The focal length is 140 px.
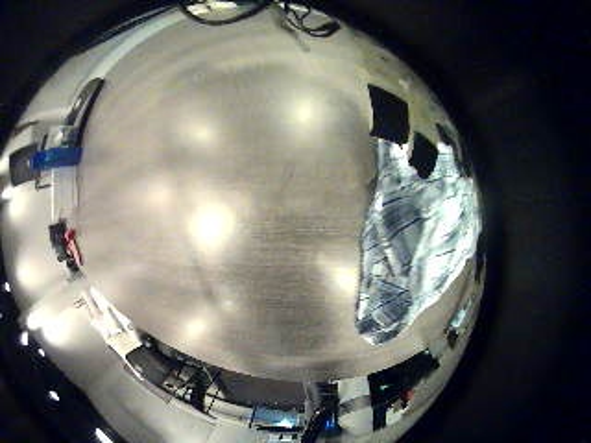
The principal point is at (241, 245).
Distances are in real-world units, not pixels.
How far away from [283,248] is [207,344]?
23.5 centimetres

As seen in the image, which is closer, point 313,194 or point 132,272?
point 313,194

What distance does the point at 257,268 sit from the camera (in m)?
0.149

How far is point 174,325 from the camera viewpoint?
0.794 ft

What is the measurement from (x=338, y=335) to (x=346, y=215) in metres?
0.161

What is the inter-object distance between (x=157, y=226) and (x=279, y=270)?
0.170 meters

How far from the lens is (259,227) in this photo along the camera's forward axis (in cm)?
13.5

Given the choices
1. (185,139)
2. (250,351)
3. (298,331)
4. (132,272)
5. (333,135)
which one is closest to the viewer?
(333,135)

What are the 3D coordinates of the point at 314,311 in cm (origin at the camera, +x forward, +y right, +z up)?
(14.3, 8.9, -7.8)

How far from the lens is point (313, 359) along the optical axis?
0.169 m

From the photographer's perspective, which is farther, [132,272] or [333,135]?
[132,272]

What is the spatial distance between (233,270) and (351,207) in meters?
0.139

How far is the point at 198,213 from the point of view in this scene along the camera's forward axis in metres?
0.151

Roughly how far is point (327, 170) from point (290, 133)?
0.157 feet

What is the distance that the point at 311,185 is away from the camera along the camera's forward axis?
4.32 inches

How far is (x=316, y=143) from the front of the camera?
0.315ft

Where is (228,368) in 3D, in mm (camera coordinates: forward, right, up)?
(243, -27, -275)

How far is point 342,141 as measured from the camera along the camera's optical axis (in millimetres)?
87

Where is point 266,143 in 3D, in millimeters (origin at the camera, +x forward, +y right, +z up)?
(109, 25, 96)

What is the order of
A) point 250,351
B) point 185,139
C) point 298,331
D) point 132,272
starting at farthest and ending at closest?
point 132,272, point 250,351, point 298,331, point 185,139

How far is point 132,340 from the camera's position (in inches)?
46.59

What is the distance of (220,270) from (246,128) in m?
0.158

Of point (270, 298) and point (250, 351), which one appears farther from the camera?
point (250, 351)
